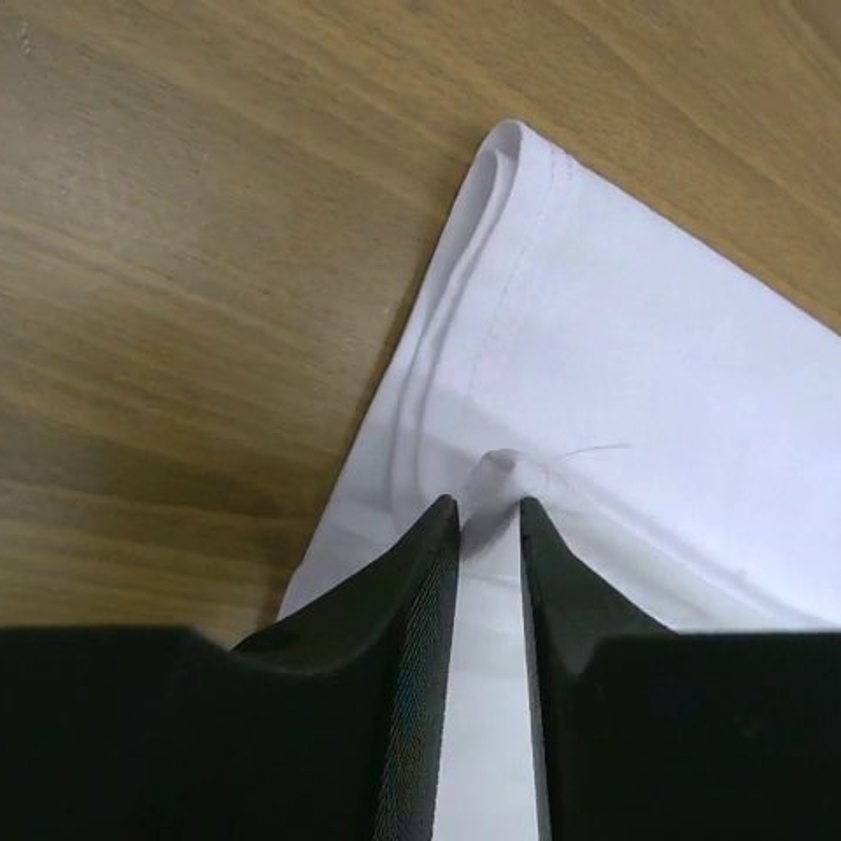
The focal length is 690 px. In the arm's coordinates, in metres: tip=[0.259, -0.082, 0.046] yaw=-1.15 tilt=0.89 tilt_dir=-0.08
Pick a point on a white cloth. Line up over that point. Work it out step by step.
White cloth: pixel (742, 468)
Spot straight below the gripper: (424, 487)
Error right in the picture ~ 0.118 m
Error up in the picture ~ -0.007 m (as if seen from straight overhead; perspective puts the point's pixel above the landing spot)
Picture right, in the arm's axes = (cos(yaw), sin(yaw)) = (cos(-1.15), sin(-1.15)) = (0.408, -0.913)
Picture up, in the arm's axes = (-sin(yaw), cos(yaw)) = (0.913, 0.408)
Move = error right * picture right + error up * picture up = 0.118 * (0.408, -0.913) + (-0.007) * (0.913, 0.408) = (0.042, -0.111) m
New position = tip + move = (0.259, -0.082) + (0.042, -0.111) = (0.301, -0.193) m
Length of the move = sqrt(0.042**2 + (-0.111)**2) = 0.119 m
Lined up before the move (within 0.02 m)? 0.119 >= 0.02, so no
